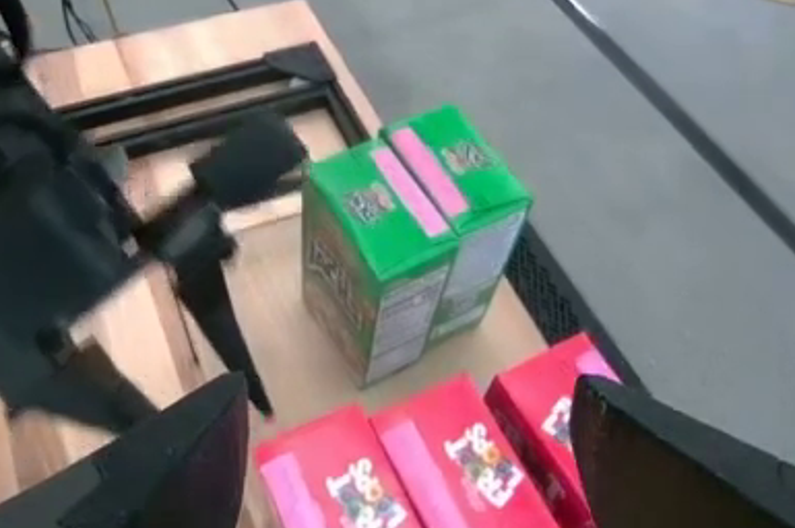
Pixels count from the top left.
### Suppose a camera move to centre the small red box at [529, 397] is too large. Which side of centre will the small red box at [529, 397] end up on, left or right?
left

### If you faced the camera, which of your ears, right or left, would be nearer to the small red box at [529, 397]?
left

